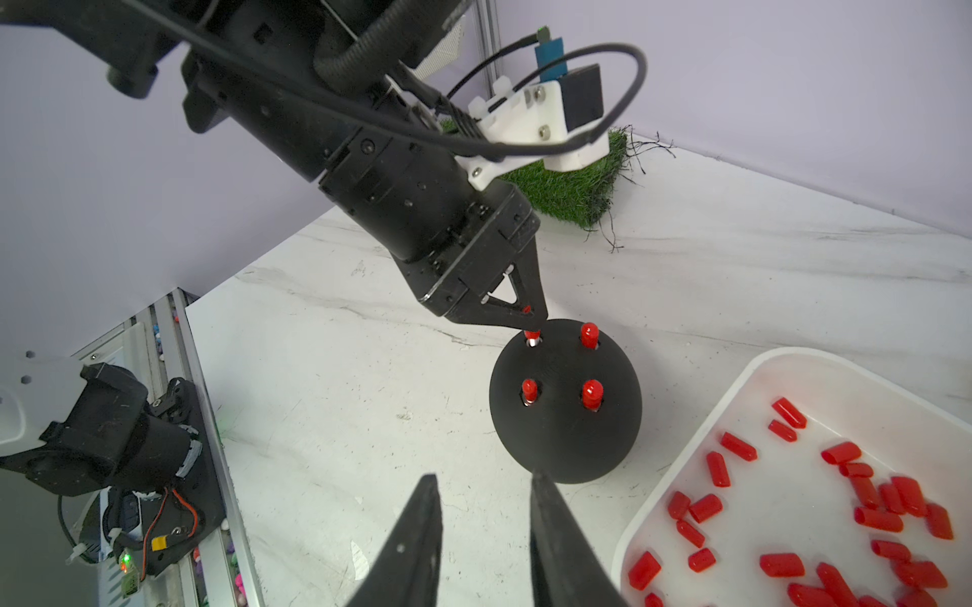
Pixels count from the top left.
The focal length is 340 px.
Input: Vertically, in the gripper's view, how far is the white tray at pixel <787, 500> from the jaws' center line, in centimeters? Answer in JSON. Positive means down.
Output: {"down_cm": 15.6}
Input: In this picture, how far from the camera is the red cap at pixel <592, 395>, in centimeters? Answer in JSON.
Output: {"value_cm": 21.0}
Input: What's the sideways correction so the jaws line up with the white tray, in centimeters? Answer in JSON. Count right as positive.
Output: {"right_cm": 23.2}
Input: Which direction, left or right, aligns the end effector with the red cap at pixel <592, 395>? Answer in JSON.
Output: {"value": "right"}
Input: In the direction the gripper is pointing, how far off is the white tray, in centimeters? Answer in JSON.
Output: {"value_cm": 10.5}
